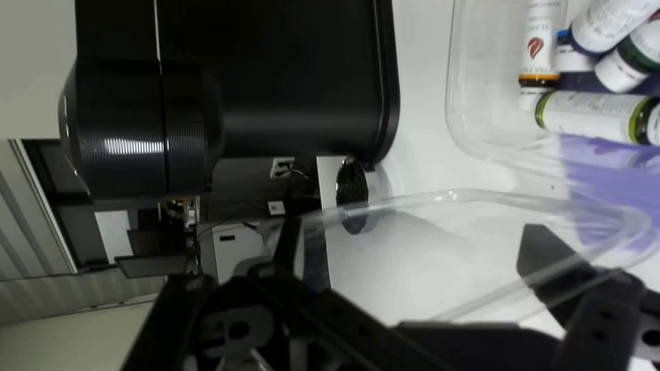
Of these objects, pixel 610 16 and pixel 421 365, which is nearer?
pixel 421 365

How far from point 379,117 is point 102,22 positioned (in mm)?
272

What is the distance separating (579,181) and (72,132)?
0.381m

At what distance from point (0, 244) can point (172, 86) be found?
320.3 cm

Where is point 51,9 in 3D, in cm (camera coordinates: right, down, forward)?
(-96.4, -61.2, 142.9)

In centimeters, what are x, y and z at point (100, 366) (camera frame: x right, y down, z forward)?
(-183.2, 145.4, 325.7)

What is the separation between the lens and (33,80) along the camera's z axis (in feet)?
5.145

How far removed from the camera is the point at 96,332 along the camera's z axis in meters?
3.469

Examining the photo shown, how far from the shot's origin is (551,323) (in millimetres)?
281

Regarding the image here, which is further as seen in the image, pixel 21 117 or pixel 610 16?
pixel 21 117

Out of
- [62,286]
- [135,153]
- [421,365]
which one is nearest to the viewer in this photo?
[421,365]

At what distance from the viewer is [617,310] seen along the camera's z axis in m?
0.092

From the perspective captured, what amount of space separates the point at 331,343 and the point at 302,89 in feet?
1.164

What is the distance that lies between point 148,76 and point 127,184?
0.097m

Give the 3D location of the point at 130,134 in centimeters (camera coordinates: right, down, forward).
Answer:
(-16.9, -4.3, 34.6)

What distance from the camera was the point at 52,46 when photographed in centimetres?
150.4

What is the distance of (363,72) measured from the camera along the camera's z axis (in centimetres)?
44.0

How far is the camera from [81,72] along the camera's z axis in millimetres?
338

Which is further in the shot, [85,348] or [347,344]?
[85,348]

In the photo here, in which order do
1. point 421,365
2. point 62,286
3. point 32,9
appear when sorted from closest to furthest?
1. point 421,365
2. point 32,9
3. point 62,286

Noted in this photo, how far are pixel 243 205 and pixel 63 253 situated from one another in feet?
5.898

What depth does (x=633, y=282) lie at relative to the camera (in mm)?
112

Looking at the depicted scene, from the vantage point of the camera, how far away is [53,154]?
2.467 meters
